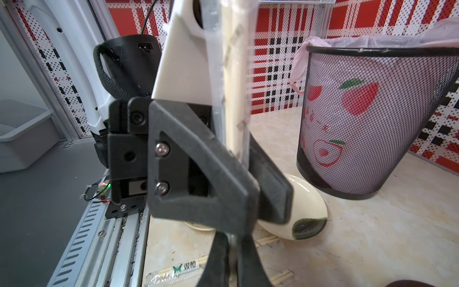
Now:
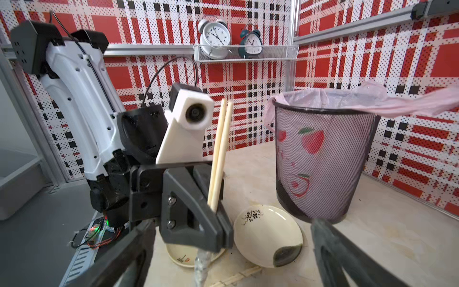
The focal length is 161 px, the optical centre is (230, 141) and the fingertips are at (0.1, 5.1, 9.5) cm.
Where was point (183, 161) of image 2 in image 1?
[189, 102]
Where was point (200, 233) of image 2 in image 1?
[209, 199]
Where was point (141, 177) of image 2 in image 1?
[132, 109]
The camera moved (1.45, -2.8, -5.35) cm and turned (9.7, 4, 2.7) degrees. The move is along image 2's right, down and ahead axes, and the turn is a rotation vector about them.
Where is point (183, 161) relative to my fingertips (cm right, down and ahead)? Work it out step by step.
Match in image 1: (189, 102)
Lens distortion: small, but non-square pixels can throw off triangulation
Depth by eye ≈ 19.1 cm
Right of the camera = (x − centre x) × depth ÷ focal length = (183 − 230) × 19.1 ÷ 161 = -5.6 cm
Down from the camera = (y − centre y) × depth ÷ focal length = (161 − 141) × 19.1 ÷ 161 = 2.4 cm
Offset = (right, down, depth) − fingertips = (-5.6, 2.4, 19.1) − (0.1, 5.1, 9.5) = (-5.7, -2.7, 9.6) cm
Would the fingertips close on that exact spot? no
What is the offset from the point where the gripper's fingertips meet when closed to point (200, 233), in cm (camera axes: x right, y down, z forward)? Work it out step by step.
Match in image 1: (209, 199)
Lens distortion: small
With the camera's turn undone = (209, 199) rotated by (-9.7, -4, -2.7) degrees = (199, 234)
Disparity in x = 199 − 200 = -1 px, too small to triangulate
Depth by eye ≈ 13.1 cm
Right of the camera ≈ -2.5 cm
Down from the camera ≈ 7.0 cm
Offset = (right, down, depth) − fingertips = (-2.5, 7.0, 13.1) − (0.1, 5.1, 9.5) = (-2.6, 1.9, 3.6) cm
Would the fingertips close on that exact spot? no
